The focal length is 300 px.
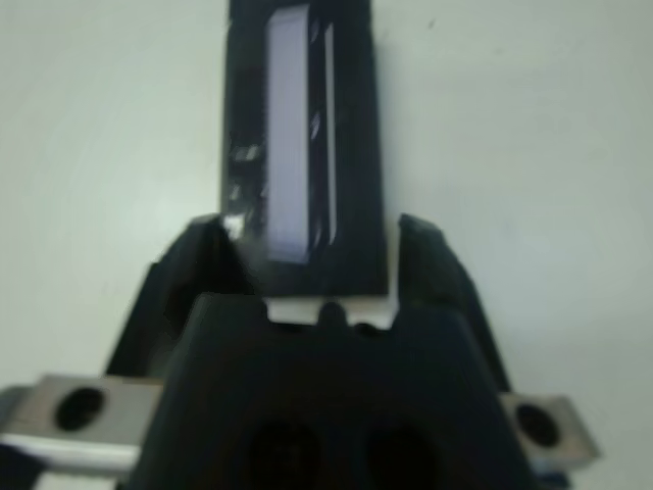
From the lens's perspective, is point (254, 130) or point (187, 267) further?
point (254, 130)

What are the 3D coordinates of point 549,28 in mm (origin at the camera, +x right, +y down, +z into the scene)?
(119, -108, 144)

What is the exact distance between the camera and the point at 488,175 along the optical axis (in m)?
0.137

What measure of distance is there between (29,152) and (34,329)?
9.4cm

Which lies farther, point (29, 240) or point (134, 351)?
point (29, 240)

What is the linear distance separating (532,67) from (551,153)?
44 mm

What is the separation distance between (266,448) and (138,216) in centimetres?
13.9

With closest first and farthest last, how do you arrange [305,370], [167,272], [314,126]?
[305,370] < [167,272] < [314,126]

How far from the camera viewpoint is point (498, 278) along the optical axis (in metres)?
0.130

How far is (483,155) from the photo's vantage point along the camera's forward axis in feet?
0.453

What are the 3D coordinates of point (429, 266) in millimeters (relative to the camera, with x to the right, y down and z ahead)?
(32, 5, 81)

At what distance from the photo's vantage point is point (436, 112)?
0.467 feet

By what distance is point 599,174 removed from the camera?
0.437ft

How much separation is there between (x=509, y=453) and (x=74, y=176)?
0.196 meters

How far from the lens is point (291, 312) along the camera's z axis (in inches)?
4.40

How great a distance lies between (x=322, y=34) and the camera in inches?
4.81

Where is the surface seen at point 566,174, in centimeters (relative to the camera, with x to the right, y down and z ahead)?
(11.6, -3.3, 13.4)

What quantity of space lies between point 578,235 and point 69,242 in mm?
236

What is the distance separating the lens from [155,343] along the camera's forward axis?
63mm

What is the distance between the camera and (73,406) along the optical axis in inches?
1.83

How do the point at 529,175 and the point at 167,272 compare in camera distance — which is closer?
the point at 167,272

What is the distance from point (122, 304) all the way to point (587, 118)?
233 millimetres

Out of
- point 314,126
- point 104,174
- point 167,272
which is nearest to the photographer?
point 167,272
